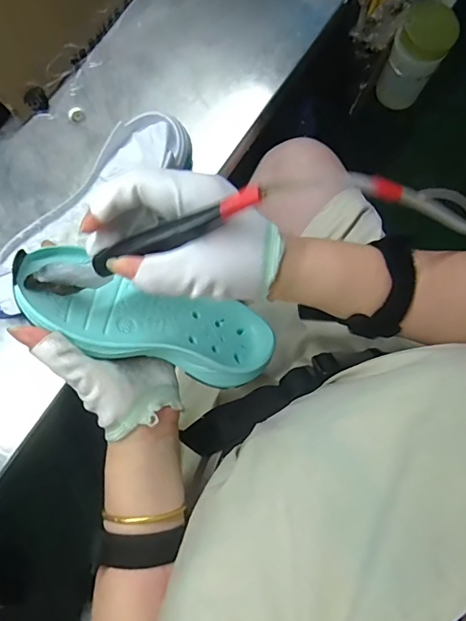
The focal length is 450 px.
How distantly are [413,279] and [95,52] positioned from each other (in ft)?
1.51

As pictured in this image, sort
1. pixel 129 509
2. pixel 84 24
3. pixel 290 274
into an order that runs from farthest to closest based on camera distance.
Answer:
pixel 84 24
pixel 129 509
pixel 290 274

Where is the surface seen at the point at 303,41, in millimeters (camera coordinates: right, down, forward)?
(85, -324, 543)

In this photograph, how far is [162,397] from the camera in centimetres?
33.4

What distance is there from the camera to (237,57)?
0.54 metres

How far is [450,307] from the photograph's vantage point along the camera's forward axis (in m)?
0.29

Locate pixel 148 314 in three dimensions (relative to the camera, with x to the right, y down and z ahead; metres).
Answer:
(-0.065, 0.003, 0.347)

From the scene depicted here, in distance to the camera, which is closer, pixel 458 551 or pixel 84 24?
pixel 458 551

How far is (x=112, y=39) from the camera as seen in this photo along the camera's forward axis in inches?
20.86

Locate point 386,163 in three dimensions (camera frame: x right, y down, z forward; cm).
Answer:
(44.0, -42.2, 129.4)

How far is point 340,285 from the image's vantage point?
0.29 m

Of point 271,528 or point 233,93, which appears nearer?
point 271,528

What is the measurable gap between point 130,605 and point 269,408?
16.1 centimetres

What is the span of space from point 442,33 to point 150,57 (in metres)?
0.37

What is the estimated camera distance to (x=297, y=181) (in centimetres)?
56.2

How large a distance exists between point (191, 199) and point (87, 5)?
14.76 inches

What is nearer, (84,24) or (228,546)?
(228,546)

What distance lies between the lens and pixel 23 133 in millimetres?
510

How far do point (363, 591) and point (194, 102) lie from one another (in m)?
0.50

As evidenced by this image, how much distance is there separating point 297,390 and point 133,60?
16.88 inches

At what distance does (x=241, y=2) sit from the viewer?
55.7cm

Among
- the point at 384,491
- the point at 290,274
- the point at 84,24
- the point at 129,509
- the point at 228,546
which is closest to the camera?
the point at 384,491

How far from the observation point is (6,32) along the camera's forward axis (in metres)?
0.46
